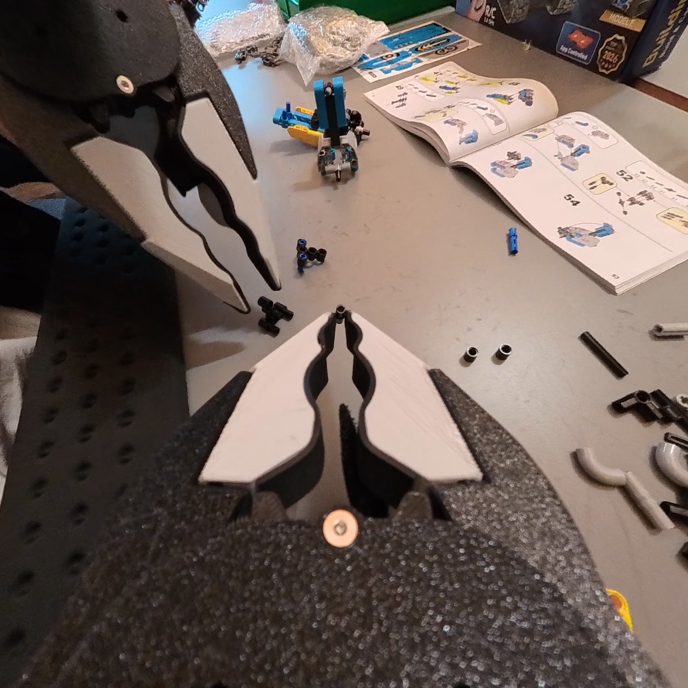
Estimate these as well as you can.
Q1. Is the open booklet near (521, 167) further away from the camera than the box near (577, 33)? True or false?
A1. False.

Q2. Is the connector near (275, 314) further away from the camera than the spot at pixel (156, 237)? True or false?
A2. True.

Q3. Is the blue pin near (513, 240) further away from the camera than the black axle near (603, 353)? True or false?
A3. True.

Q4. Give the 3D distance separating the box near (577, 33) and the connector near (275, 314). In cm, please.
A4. It's about 47.0 cm.

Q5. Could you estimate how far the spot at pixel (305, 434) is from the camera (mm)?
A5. It's about 74 mm away.

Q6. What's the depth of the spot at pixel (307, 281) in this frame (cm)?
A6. 23.1 cm, roughly.

